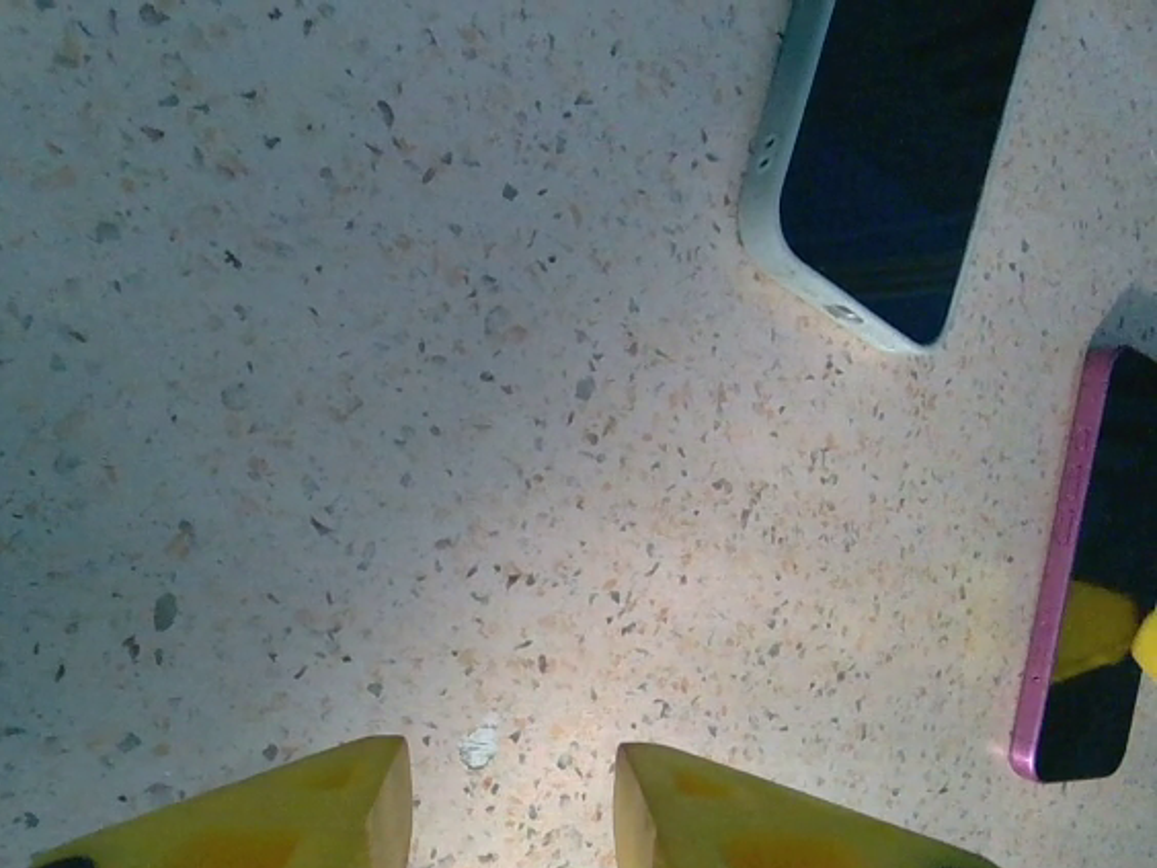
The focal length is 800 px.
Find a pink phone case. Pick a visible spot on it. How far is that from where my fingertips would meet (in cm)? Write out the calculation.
Where the fingertips would meet: pixel (511, 784), depth ≈ 9.3 cm
Pink phone case: pixel (1096, 380), depth ≈ 26.0 cm
Forward = object depth - fingertip depth = 26.0 - 9.3 = 16.7 cm
Right of the fingertips ≈ 19.5 cm
Down from the fingertips ≈ -7.1 cm
Straight-line distance = √(forward² + right² + down²) = √(16.7² + 19.5² + (-7.1)²) = 26.6 cm
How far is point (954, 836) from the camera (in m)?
0.248
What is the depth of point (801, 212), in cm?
17.0
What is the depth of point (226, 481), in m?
0.122
